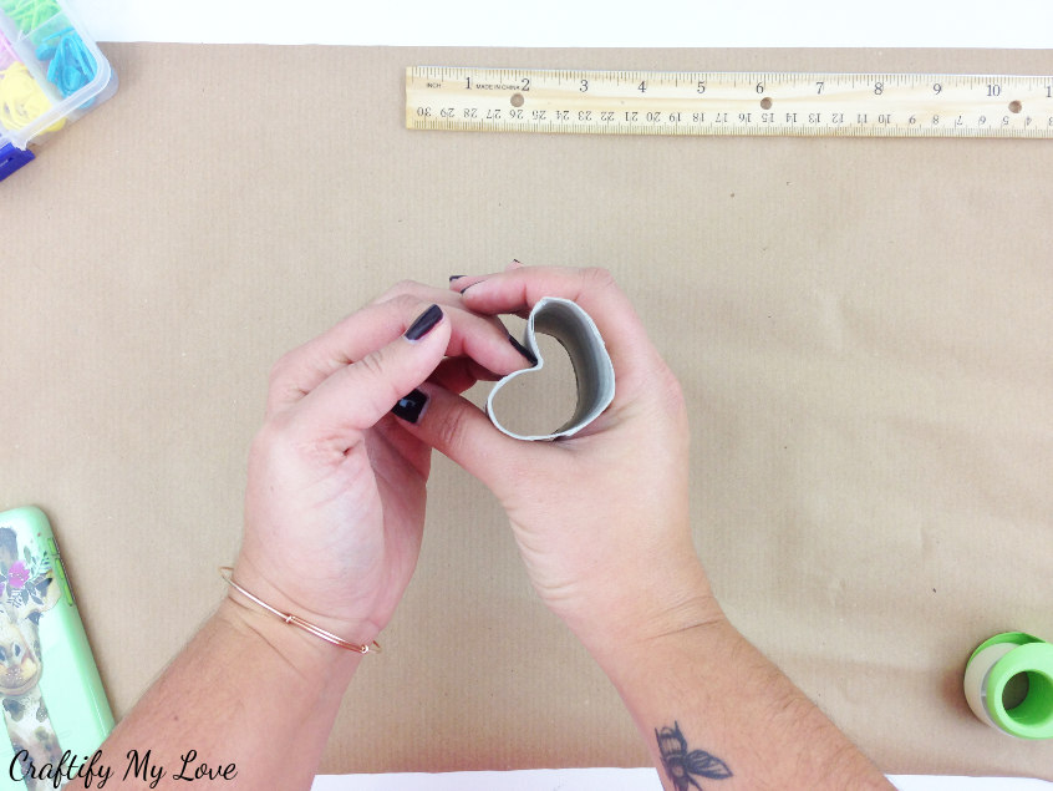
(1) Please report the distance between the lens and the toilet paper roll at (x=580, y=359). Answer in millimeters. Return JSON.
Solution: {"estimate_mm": 309}
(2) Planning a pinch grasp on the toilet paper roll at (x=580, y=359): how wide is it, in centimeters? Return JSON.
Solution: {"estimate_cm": 4.7}
